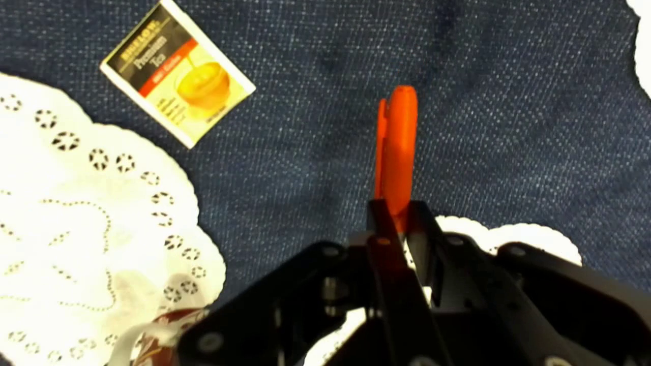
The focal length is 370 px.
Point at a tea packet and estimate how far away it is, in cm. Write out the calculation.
Location: (178, 76)
Opposite edges: (142, 109), (211, 41)
Size in the image = sqrt((211 - 142)^2 + (109 - 41)^2) = 97 px
Actual size: about 5.6 cm
Distance = focal length * actual size / size in the image = 370 * 5.6 / 97 = 21.4 cm
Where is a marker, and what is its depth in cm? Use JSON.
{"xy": [402, 145], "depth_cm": 15.9}
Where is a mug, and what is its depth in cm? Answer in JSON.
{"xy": [168, 338], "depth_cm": 25.6}
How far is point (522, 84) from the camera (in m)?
0.225
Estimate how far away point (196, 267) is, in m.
0.261
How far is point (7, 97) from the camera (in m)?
0.203
